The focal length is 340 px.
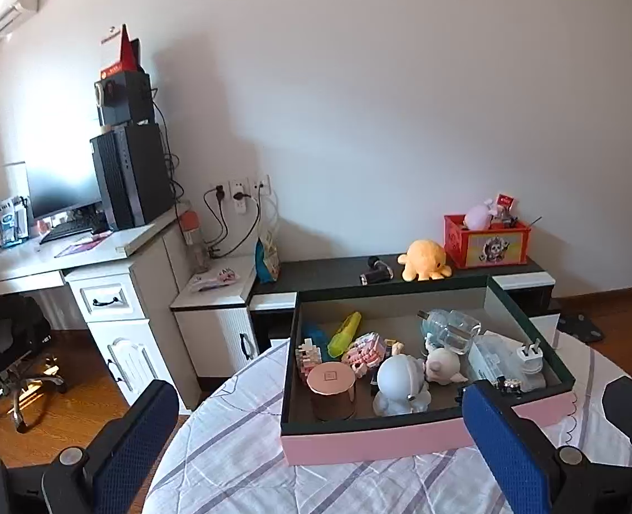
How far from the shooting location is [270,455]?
11.06 inches

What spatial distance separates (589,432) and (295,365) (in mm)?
323

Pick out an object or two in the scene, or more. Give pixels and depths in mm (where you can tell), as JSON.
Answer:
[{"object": "low black-and-white cabinet", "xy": [326, 273], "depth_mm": 1353}, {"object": "clear jar", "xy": [450, 329]}, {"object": "rose-gold tin", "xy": [331, 391], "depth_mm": 289}, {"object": "white desk", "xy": [102, 273], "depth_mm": 943}, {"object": "red box", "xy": [486, 246], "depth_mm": 1230}, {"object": "white plug adapter", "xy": [529, 356], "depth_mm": 283}]

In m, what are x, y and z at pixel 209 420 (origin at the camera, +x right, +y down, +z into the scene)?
(-0.116, 0.173, 0.325)

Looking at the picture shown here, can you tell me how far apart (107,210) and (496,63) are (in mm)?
1675

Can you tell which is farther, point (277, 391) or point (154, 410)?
point (277, 391)

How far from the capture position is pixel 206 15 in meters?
1.127

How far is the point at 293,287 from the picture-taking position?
1.268 meters

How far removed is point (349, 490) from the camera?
0.783 feet

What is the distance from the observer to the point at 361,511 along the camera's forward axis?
0.218 metres

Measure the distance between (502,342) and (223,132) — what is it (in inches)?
51.30

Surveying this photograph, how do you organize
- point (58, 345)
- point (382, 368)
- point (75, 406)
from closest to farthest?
point (382, 368), point (75, 406), point (58, 345)

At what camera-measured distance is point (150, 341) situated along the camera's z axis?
3.442ft

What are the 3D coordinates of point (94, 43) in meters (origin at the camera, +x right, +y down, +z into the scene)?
(-1.045, -1.041, 1.139)

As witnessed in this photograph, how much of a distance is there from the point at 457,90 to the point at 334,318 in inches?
48.20

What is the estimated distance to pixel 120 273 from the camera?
941 mm

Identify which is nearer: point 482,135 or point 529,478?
point 529,478

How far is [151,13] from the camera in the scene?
1.107 meters
